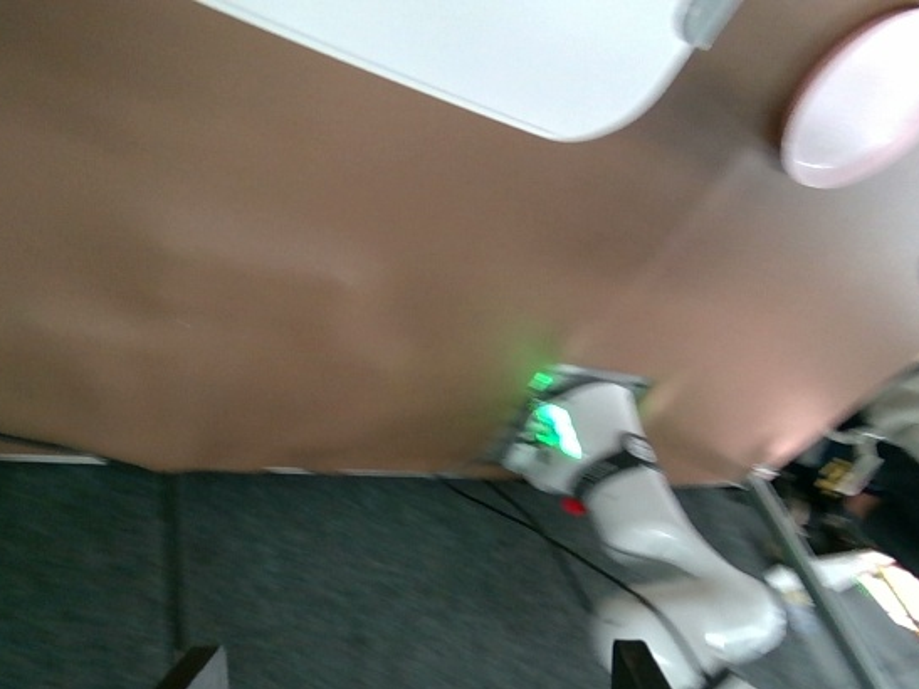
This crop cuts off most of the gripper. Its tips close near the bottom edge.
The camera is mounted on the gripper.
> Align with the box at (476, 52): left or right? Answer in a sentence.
With respect to the fingers, the box at (476, 52) is located on the right.
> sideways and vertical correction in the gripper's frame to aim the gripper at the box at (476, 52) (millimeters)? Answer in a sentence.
The sideways and vertical offset from the gripper's axis to the box at (476, 52) is 17 millimeters right and 244 millimeters up.
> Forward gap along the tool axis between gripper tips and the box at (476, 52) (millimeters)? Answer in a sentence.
The box at (476, 52) lies ahead of the gripper tips, along the gripper axis, by 221 millimeters.
